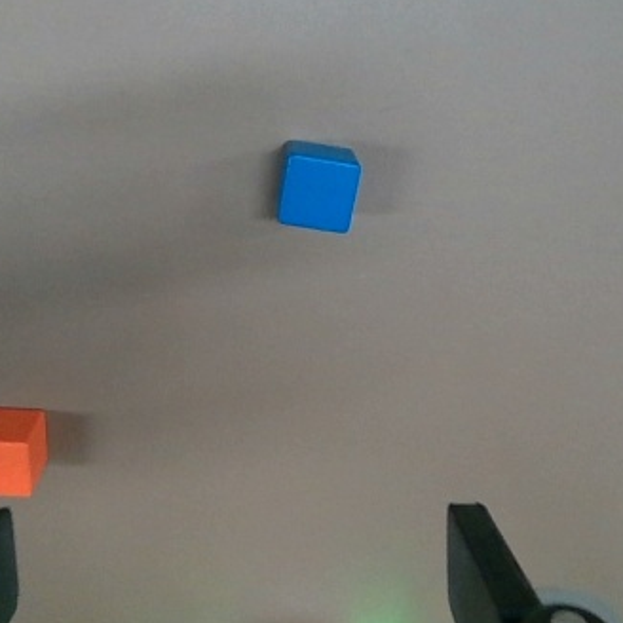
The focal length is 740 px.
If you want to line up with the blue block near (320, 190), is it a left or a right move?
Right
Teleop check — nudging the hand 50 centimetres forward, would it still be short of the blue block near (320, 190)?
No
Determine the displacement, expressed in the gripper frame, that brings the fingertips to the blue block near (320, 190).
Right: 4.1 centimetres; up: 6.0 centimetres; forward: 34.3 centimetres
